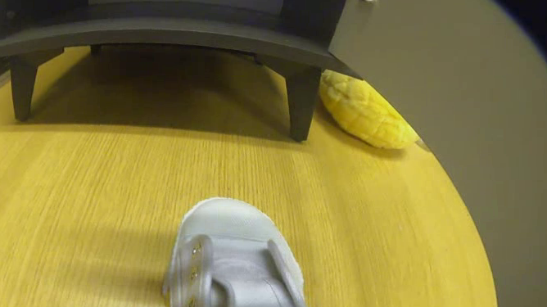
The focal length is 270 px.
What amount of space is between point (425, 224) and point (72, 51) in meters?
0.688

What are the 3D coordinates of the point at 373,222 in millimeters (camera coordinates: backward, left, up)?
(-247, -103, -70)

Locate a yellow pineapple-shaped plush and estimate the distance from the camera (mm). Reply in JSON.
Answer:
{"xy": [368, 114], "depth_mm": 343}

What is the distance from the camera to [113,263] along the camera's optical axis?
136mm

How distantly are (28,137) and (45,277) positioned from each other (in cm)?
18.7

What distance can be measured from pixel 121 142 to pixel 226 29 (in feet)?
0.508

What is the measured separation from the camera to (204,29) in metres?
0.190

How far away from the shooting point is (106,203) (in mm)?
170

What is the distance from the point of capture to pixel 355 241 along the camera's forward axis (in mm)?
219

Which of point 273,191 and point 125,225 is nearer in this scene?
point 125,225

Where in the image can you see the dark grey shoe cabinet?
(159, 3)

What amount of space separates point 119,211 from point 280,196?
5.31 inches

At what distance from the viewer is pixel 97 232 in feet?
0.489

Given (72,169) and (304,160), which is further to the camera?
(304,160)

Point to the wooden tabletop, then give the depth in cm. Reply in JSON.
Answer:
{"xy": [36, 216], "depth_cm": 13.8}

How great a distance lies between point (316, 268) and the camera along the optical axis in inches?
7.29

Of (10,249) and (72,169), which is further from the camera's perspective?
(72,169)

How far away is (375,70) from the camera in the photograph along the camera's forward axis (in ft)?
0.556

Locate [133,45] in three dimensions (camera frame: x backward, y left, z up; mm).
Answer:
(-462, 260, 275)

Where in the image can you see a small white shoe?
(237,290)

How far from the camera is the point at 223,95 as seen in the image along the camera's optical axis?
34.8cm
